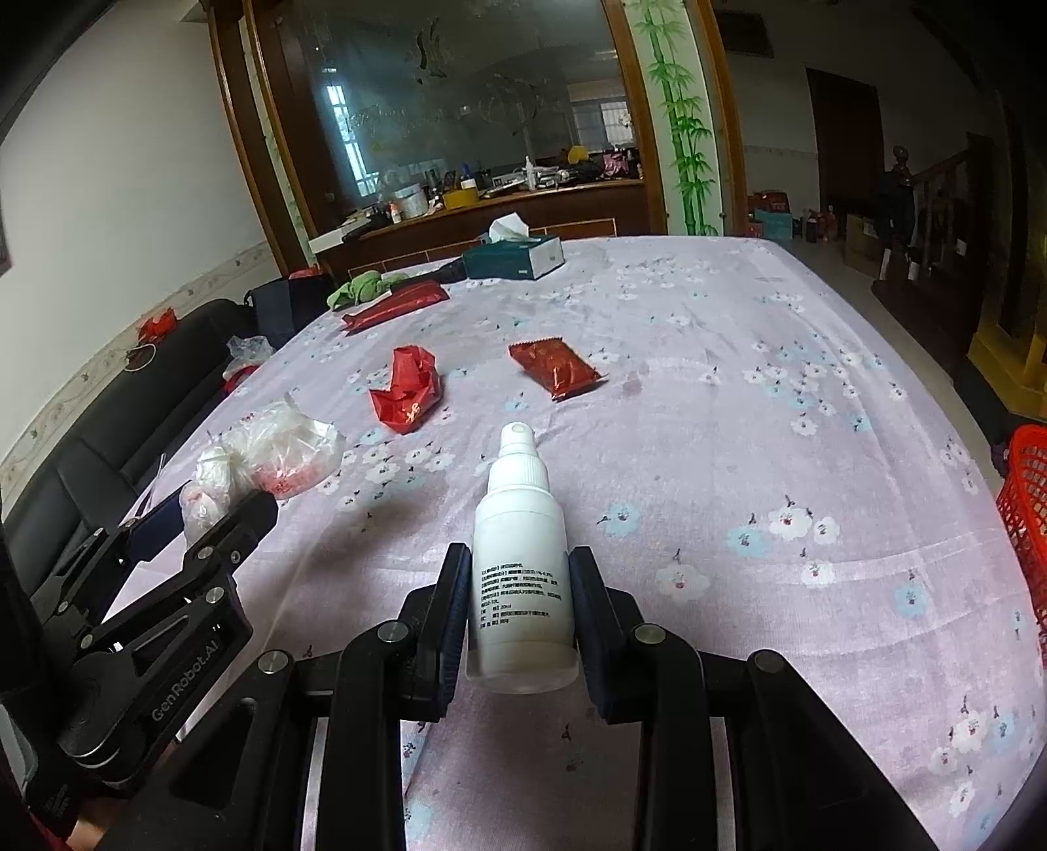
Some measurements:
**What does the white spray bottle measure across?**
about 1.1 inches

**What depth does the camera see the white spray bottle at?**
about 4.2 inches

